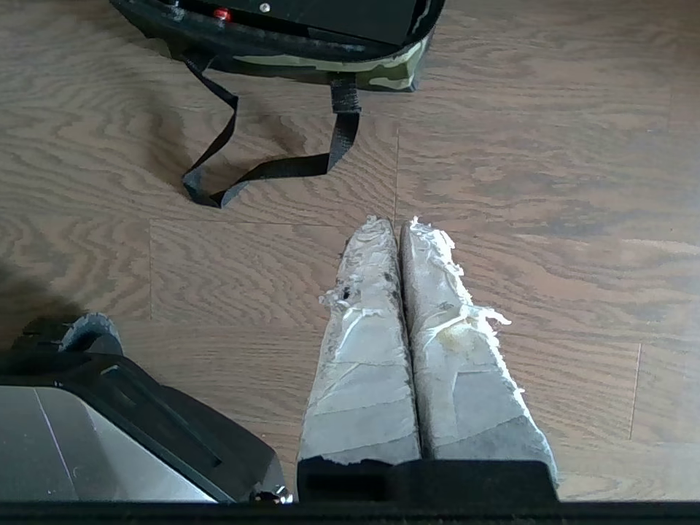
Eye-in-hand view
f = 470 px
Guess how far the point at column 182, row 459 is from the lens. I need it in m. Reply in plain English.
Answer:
Looking through the camera, the point at column 182, row 459 is about 0.364 meters away.
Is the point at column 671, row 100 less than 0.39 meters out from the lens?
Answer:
nope
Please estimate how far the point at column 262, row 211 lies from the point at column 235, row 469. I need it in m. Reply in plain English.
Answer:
The estimated distance from the point at column 235, row 469 to the point at column 262, row 211 is 0.295 meters.
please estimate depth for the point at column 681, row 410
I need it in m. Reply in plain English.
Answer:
The distance between the camera and the point at column 681, row 410 comes out to 0.587 meters.
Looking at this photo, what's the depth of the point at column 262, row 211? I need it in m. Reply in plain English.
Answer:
The distance from the camera to the point at column 262, row 211 is 0.575 meters.
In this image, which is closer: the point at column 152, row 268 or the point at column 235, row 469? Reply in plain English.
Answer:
Comparing the point at column 152, row 268 and the point at column 235, row 469, the smaller distance from the camera belongs to the point at column 235, row 469.
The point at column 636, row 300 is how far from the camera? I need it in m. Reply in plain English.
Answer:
The camera is separated from the point at column 636, row 300 by 0.570 meters.
